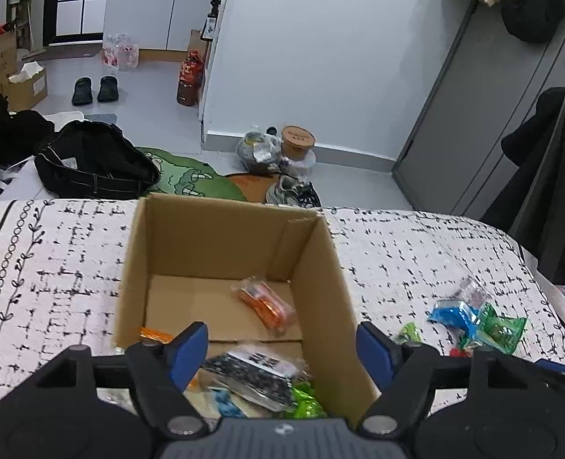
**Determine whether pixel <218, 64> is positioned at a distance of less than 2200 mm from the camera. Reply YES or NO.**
YES

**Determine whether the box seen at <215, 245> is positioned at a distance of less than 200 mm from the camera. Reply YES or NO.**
NO

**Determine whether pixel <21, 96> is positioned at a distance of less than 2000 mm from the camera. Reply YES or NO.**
YES

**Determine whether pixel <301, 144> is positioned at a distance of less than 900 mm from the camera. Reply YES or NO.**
NO

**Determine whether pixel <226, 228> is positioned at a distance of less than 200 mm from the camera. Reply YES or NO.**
NO

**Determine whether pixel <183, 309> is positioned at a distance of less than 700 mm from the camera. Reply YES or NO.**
YES

